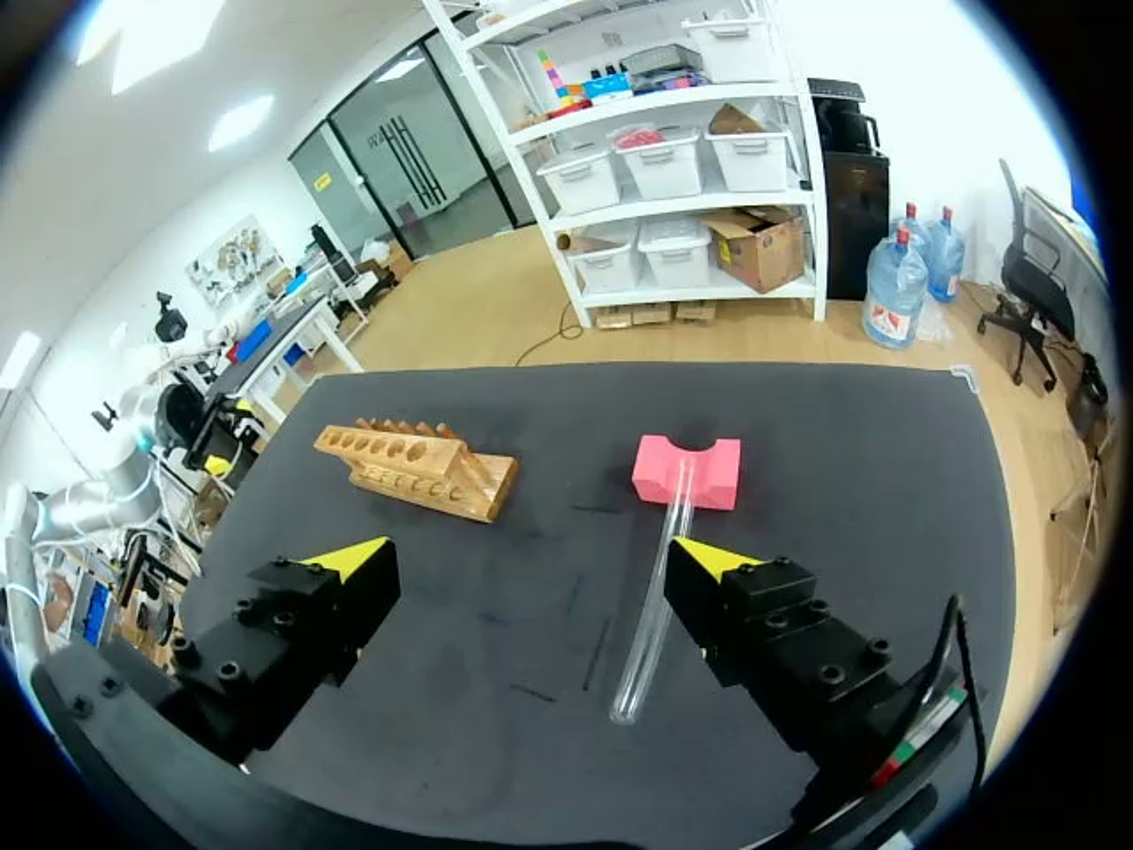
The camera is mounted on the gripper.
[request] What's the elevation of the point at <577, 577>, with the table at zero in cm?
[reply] 0.0
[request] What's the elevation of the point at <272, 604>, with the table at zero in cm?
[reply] 23.7
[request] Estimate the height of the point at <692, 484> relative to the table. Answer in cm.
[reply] 2.6
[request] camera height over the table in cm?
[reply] 28.0
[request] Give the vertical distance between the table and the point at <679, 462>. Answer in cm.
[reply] 2.8
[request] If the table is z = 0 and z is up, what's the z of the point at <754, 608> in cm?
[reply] 19.8
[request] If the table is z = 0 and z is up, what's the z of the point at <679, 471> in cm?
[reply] 2.7
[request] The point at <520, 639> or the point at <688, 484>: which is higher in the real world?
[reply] point at <688, 484>
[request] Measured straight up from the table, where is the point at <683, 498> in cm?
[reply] 1.9
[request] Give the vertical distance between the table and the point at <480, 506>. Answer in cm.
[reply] 1.6
